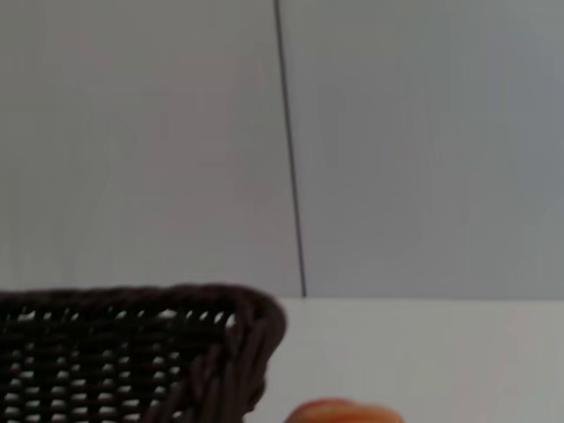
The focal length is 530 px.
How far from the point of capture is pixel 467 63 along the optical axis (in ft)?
1.594

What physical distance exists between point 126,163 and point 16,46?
0.502 ft

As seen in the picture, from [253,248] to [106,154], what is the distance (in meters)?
0.181

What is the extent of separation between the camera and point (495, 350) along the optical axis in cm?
45.7

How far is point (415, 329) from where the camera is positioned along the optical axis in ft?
1.665

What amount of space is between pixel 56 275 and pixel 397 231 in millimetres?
384

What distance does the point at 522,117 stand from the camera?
494 millimetres

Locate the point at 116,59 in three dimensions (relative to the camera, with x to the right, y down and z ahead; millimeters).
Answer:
(-166, -149, 522)

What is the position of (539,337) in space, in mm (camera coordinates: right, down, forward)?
(222, 110, 475)

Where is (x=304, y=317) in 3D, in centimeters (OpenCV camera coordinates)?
(1.7, 10.8, 54.7)

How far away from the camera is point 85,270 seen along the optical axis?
1.978 ft

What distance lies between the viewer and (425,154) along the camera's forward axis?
1.705ft

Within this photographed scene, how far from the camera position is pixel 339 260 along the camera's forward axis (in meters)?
0.568

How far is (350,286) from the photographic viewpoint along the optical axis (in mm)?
575

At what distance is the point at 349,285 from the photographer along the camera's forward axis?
1.887ft

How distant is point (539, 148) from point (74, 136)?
45.8 centimetres

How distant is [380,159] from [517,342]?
20.6 cm

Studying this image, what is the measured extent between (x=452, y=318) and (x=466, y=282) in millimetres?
48
